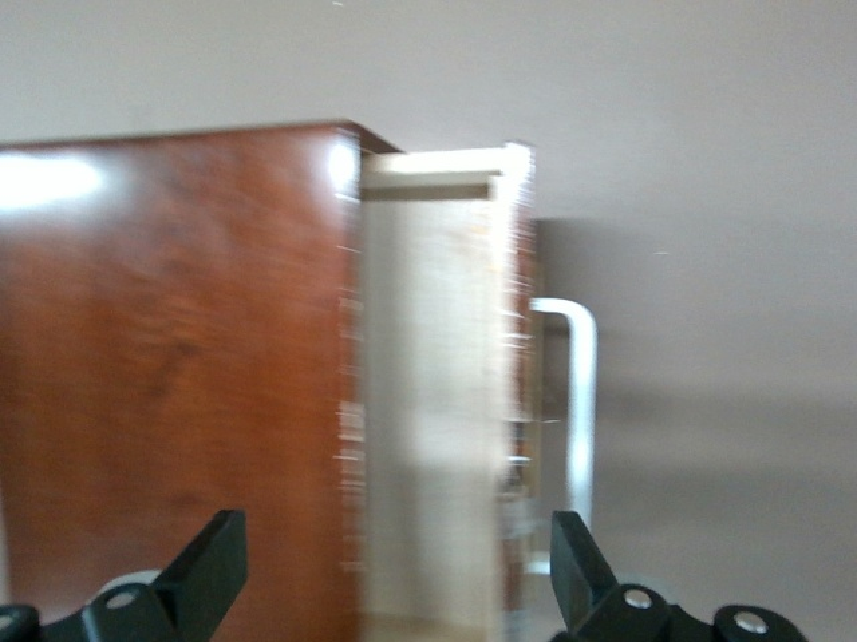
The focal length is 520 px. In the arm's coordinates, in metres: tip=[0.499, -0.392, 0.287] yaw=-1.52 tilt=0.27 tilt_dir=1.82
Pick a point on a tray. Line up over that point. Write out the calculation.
Tray: at (435, 403)
Going straight down, the gripper lands at: (478, 400)
Gap right in the picture: about -0.025 m
Gap up in the picture: about -0.003 m
Picture right, in the arm's axes = (cos(yaw), sin(yaw)) = (cos(-1.52), sin(-1.52)) = (0.051, -0.999)
Picture up, in the arm's axes = (-sin(yaw), cos(yaw)) = (0.999, 0.051)
Move = gap right * picture right + gap up * picture up = -0.025 * (0.051, -0.999) + (-0.003) * (0.999, 0.051) = (-0.004, 0.025) m
New position = tip + move = (0.499, -0.392) + (-0.004, 0.025) = (0.495, -0.367) m
Length of the move = sqrt((-0.004)^2 + 0.025^2) = 0.025 m
Already lined up (within 0.02 m)? 0.025 >= 0.02, so no
